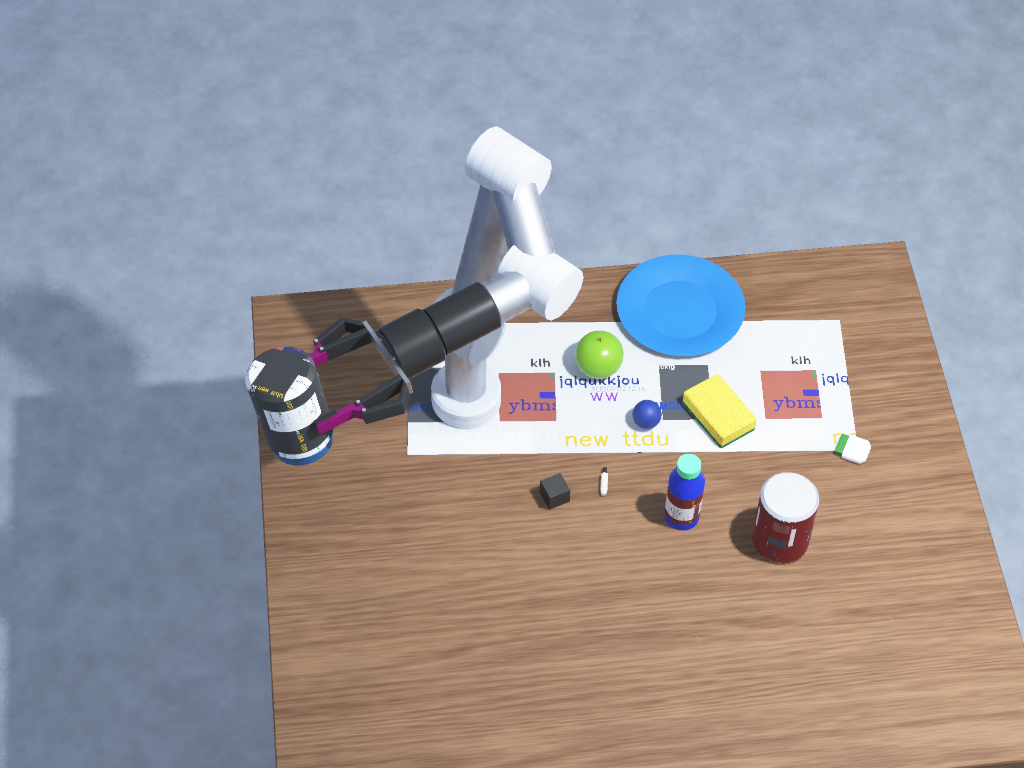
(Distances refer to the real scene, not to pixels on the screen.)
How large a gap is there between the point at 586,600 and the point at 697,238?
128.9 centimetres

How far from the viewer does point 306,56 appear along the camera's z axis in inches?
157.05

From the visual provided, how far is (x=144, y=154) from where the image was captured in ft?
12.584

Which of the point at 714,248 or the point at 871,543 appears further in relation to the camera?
the point at 714,248

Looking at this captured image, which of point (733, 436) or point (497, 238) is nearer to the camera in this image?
point (497, 238)

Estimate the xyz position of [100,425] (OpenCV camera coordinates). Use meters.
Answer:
(-0.705, 0.071, 3.474)

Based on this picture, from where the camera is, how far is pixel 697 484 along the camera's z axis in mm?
2572

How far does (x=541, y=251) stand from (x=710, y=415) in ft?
1.367

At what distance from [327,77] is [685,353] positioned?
142.2 centimetres

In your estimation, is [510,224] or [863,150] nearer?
[510,224]

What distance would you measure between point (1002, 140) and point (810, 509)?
62.21 inches

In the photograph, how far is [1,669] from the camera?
126.03 inches

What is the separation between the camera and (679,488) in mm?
2574

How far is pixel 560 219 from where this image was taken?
3.751 meters

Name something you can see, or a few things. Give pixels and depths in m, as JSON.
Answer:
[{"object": "plate", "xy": [681, 305], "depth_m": 2.856}, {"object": "plug", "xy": [853, 448], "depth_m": 2.709}]

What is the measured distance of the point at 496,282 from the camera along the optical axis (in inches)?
95.45

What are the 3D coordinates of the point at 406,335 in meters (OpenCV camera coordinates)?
(-0.124, -0.057, 2.383)

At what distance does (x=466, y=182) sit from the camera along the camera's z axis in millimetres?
3802
